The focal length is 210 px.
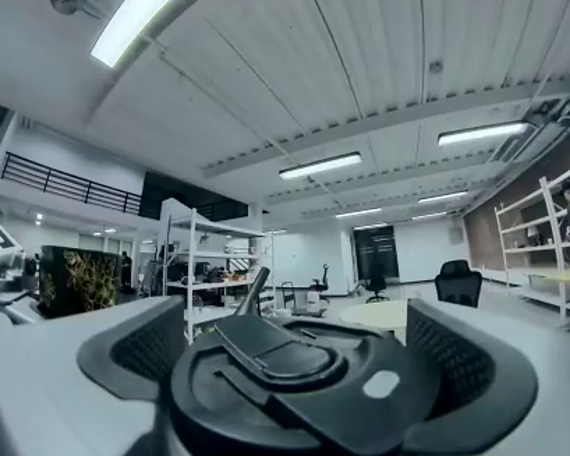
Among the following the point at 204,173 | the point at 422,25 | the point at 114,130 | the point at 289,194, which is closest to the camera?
the point at 422,25

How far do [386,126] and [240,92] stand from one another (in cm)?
156.4

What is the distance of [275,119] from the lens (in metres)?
2.146

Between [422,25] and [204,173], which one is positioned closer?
[422,25]

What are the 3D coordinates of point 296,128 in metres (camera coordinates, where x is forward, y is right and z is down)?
(2.331, 0.129, -1.185)

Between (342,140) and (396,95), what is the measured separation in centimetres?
76.9

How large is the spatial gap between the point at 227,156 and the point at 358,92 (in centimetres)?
203.0

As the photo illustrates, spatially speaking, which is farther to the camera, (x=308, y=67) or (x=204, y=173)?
(x=204, y=173)

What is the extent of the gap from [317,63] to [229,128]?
4.270ft

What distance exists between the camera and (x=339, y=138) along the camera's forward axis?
7.229ft

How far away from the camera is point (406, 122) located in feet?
6.036

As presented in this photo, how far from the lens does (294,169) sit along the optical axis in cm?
267.9

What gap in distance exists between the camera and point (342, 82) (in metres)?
1.603

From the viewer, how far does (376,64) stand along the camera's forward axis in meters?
1.364

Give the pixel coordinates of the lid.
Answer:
[304, 391]

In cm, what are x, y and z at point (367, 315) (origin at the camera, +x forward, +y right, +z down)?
(179.7, 74.0, 81.9)

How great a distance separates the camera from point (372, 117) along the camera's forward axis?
2.020 m

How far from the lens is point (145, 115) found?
189.4cm
